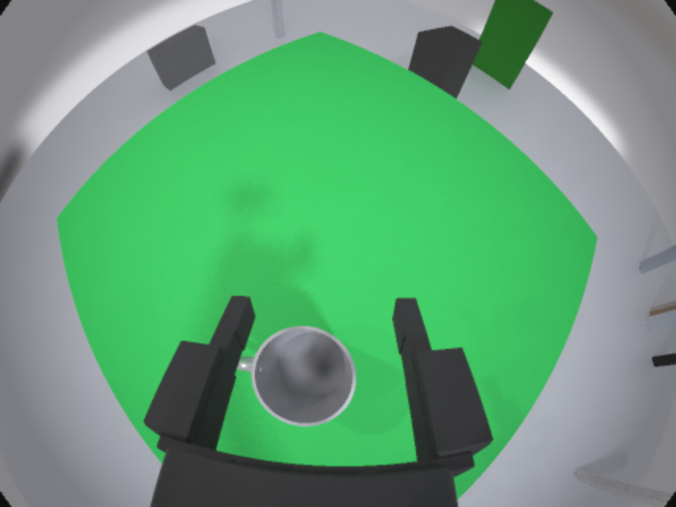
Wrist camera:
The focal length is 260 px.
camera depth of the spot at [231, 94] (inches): 18.6
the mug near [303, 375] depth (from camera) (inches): 11.8
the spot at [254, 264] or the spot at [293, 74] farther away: spot at [293, 74]
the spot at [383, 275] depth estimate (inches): 13.8
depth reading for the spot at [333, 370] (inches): 11.9
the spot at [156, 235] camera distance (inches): 14.0
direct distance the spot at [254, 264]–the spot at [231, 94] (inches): 16.4
